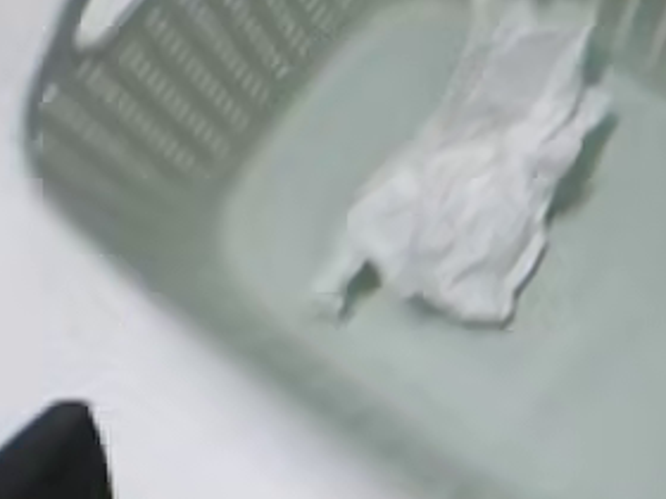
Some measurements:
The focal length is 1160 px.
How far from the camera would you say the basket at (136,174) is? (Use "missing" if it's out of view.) Along the camera's viewing axis, the basket at (136,174) is 0.289 metres out.
